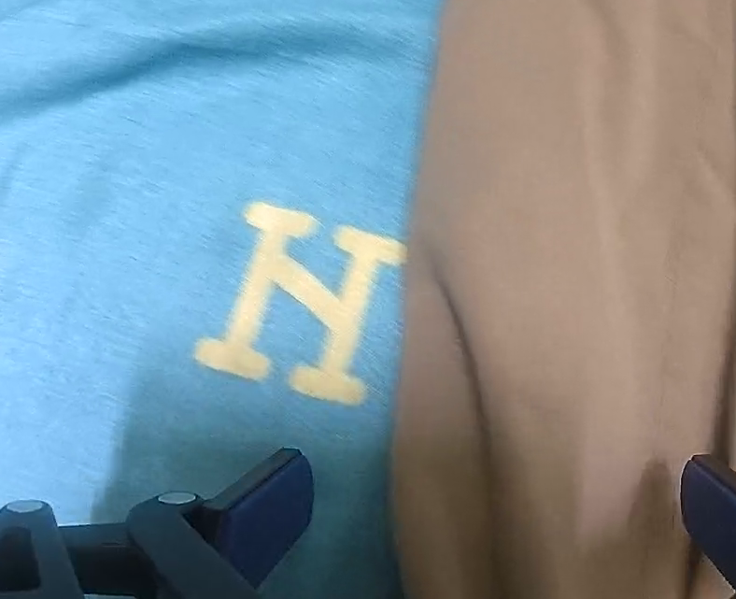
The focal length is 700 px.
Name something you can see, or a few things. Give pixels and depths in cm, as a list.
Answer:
- bed (74, 97): 18.5 cm

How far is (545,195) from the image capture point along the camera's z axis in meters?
0.187

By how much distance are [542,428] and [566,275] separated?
0.139 ft

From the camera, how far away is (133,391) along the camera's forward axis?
0.169 metres

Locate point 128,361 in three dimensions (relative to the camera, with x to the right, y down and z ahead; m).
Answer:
(-0.062, 0.015, 0.171)

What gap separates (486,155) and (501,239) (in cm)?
2.6

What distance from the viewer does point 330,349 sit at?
0.179 meters

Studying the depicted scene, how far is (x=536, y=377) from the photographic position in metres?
0.171

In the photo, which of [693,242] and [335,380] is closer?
[335,380]

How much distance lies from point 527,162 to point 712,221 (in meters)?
0.067

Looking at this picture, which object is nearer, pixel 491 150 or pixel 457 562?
pixel 457 562

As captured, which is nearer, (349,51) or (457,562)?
(457,562)

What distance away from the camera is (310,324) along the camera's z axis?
179 mm

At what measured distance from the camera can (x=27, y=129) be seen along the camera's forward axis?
180mm

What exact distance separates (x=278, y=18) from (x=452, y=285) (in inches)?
3.83

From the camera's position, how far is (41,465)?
0.161m

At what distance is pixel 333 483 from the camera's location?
16.9 centimetres

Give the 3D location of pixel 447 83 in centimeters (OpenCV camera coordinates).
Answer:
(2.2, -6.4, 19.7)
